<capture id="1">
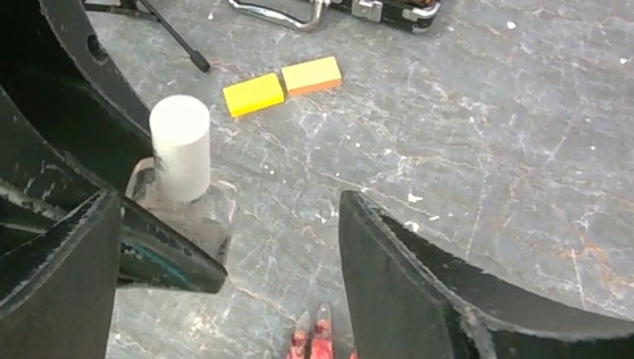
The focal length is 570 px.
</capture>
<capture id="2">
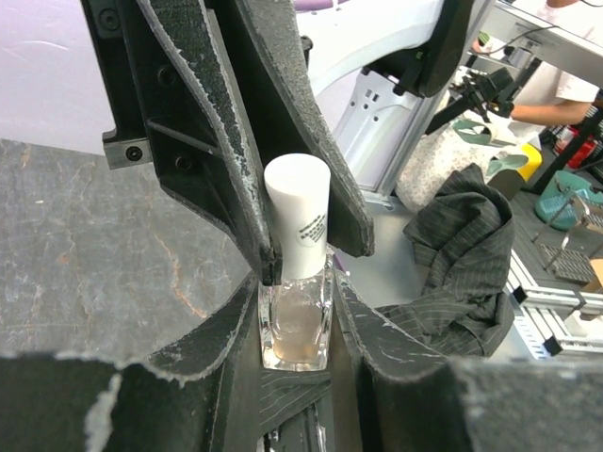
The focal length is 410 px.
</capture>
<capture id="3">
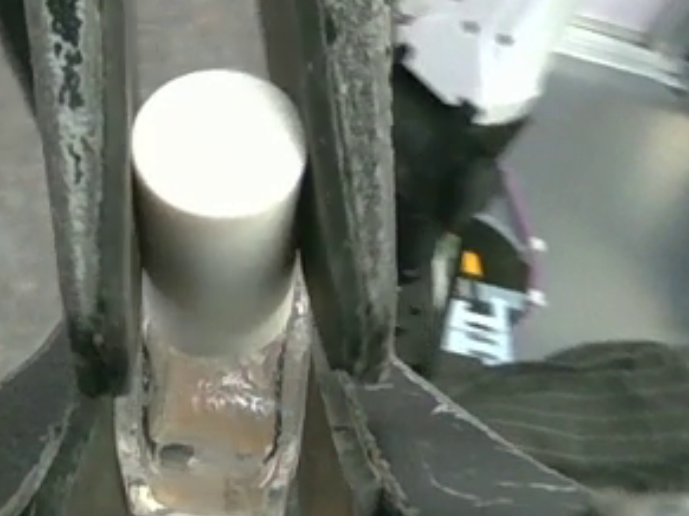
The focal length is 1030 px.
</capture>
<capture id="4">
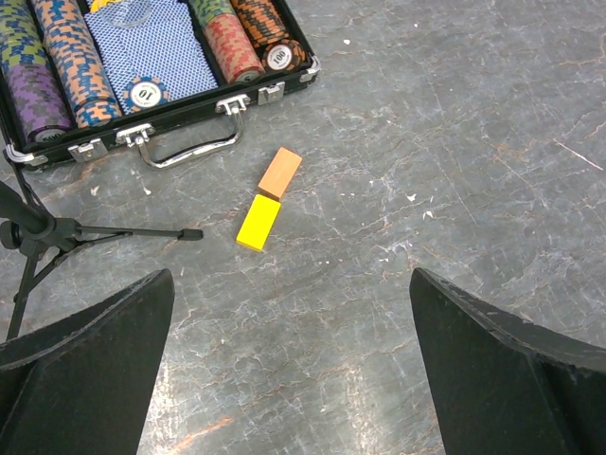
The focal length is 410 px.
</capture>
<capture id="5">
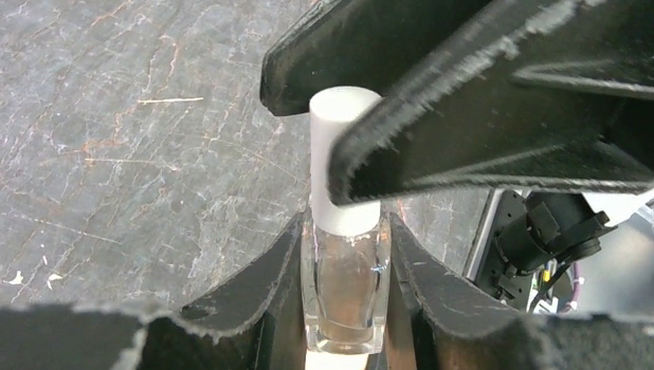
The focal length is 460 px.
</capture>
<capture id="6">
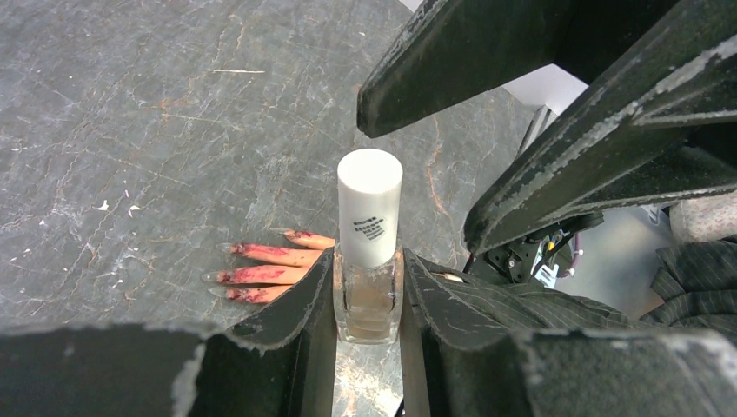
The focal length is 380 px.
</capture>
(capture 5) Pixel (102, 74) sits 49.9 centimetres from the camera.
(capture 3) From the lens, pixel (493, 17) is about 48.6 centimetres away.
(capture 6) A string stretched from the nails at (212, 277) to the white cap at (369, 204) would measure 32.6 centimetres.
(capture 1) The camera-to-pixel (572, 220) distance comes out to 47.9 centimetres.
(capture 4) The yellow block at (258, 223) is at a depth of 38.4 centimetres.
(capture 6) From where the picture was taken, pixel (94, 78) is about 40.0 centimetres away.
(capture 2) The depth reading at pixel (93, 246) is 58.1 centimetres.
